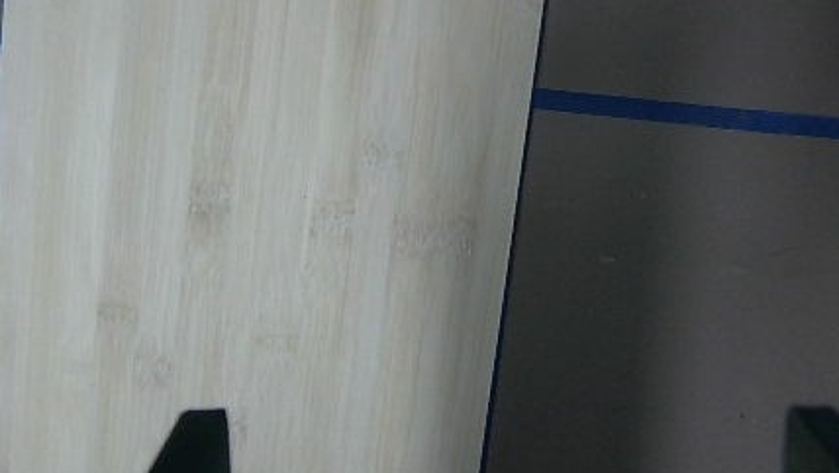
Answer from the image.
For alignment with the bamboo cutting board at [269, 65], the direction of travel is left.
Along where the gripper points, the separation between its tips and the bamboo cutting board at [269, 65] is 0.259m.
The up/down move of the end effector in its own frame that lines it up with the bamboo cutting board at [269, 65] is 0.047m up.
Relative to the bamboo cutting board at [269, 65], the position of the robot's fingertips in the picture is lower.
